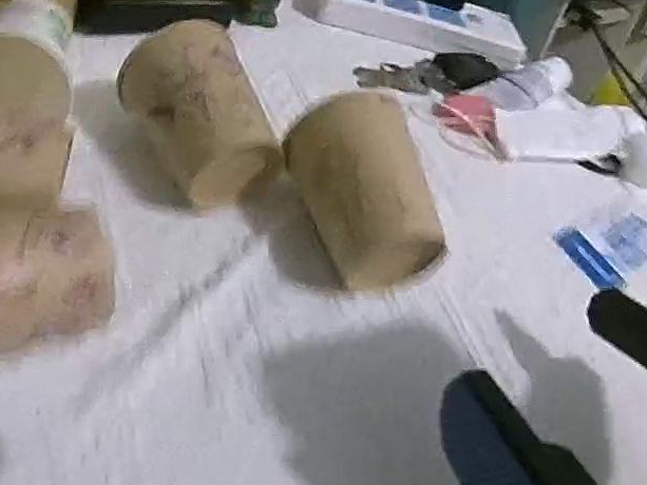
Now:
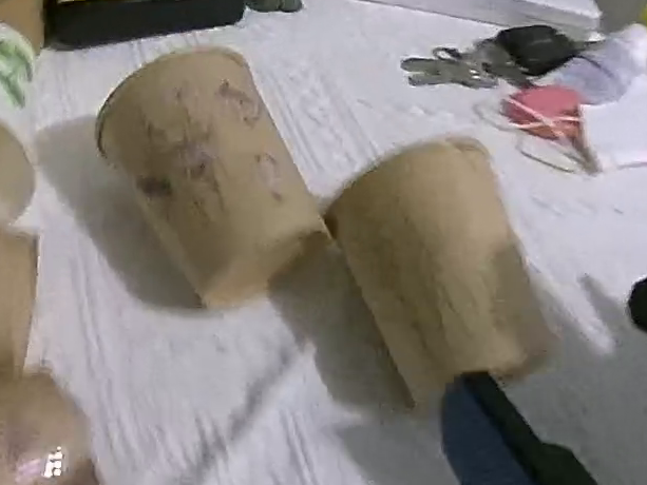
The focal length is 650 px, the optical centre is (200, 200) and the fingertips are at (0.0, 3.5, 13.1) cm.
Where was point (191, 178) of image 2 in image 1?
[188, 103]
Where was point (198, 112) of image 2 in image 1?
[197, 61]
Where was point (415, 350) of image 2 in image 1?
[343, 234]
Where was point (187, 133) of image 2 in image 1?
[188, 73]
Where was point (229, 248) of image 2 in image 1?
[211, 149]
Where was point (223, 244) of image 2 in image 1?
[207, 146]
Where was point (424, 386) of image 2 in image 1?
[351, 266]
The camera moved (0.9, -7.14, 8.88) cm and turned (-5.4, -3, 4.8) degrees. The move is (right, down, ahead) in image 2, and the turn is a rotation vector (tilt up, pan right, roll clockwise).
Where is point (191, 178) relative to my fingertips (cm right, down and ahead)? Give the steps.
Same point in image 1: (188, 103)
Lens distortion: small
Corrected for the turn = (188, 103) rotated by (5.4, 3, -4.8) degrees = (211, 39)
Disparity in y = 39 − 178 = -139 px
Pixels from centre = 39 − 200 = -161 px
Depth = (focal length × move down − pixels from centre × move ahead) / disparity = (650 × (-7.14) − (-161) × 8.88) / (-139) = (-4641 − (-1429.68)) / (-139) = -3211.32 / (-139) = 23.1 cm
Right of the camera = (x − centre x) × depth / focal length = (191 − 200) × 23.1 / 650 = -0.3 cm
Down from the camera = (y − centre y) × depth / focal length = (178 − 200) × 23.1 / 650 = -0.8 cm
Offset = (right, down, depth) − fingertips = (-0.3, -0.8, 23.1) − (0.0, 3.5, 13.1) = (-0.3, -4.3, 10.0) cm
Between the fingers? no
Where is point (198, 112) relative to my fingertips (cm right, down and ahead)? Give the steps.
Same point in image 1: (197, 61)
Lens distortion: small
Corrected for the turn = (197, 61) rotated by (5.4, 3, -4.8) degrees = (217, -5)
Disparity in y = -5 − 112 = -117 px
Pixels from centre = -5 − 200 = -205 px
Depth = (focal length × move down − pixels from centre × move ahead) / disparity = (650 × (-7.14) − (-205) × 8.88) / (-117) = (-4641 − (-1820.4)) / (-117) = -2820.6 / (-117) = 24.1 cm
Right of the camera = (x − centre x) × depth / focal length = (198 − 200) × 24.1 / 650 = -0.1 cm
Down from the camera = (y − centre y) × depth / focal length = (112 − 200) × 24.1 / 650 = -3.3 cm
Offset = (right, down, depth) − fingertips = (-0.1, -3.3, 24.1) − (0.0, 3.5, 13.1) = (-0.1, -6.8, 11.0) cm
Between the fingers? no
